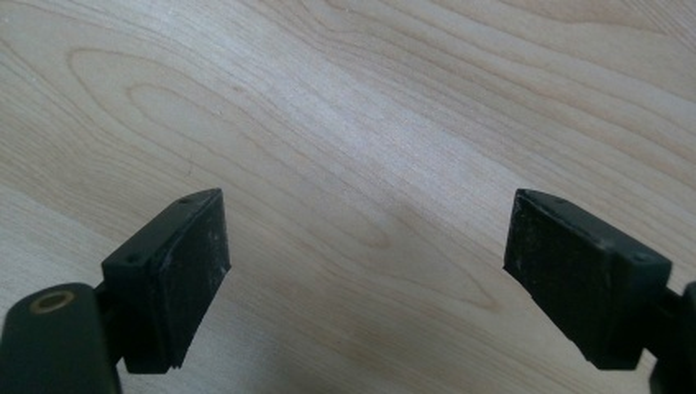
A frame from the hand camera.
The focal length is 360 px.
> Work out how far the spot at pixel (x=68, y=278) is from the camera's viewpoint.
It's about 0.118 metres away.
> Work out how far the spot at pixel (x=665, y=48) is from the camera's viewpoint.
It's about 0.144 metres away.
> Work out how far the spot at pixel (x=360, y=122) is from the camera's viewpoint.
It's about 0.130 metres away.
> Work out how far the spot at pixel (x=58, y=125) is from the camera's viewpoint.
It's about 0.118 metres away.
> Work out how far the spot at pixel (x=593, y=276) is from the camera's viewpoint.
It's about 0.068 metres away.
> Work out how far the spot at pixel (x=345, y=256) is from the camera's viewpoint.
It's about 0.129 metres away.
